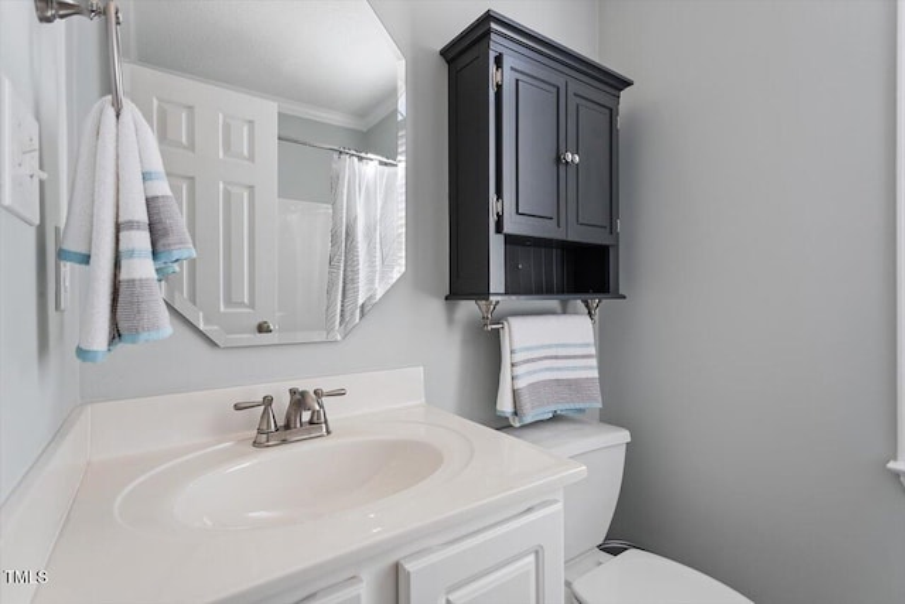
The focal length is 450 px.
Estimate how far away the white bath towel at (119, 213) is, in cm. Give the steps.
Edge pixels: (103, 97), (146, 341)
Physical span ≈ 34.3 cm
Span in the image = √((146 − 103)² + (341 − 97)²) = 248 px
Distance from the camera = focal length × physical span ÷ span in the image = 450 × 34.3 ÷ 248 = 62.2 cm
